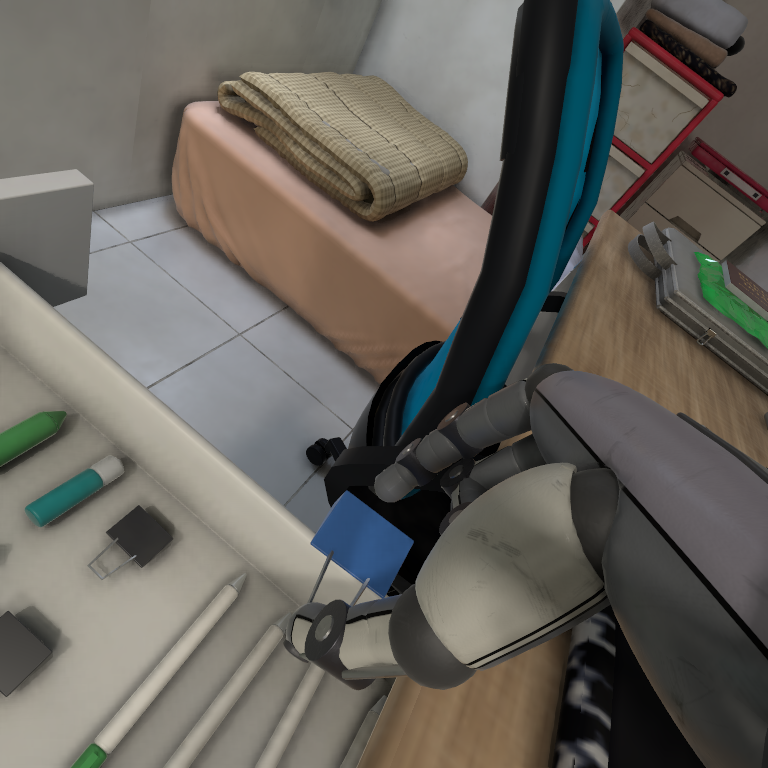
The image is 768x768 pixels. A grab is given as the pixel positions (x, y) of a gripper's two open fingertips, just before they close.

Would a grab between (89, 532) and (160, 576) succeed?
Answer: Yes

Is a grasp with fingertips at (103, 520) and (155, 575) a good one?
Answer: Yes

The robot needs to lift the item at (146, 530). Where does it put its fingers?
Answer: [[93, 518], [159, 583]]

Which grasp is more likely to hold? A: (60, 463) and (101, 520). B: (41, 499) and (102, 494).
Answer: A

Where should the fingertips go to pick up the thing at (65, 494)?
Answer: [[55, 472], [100, 515]]

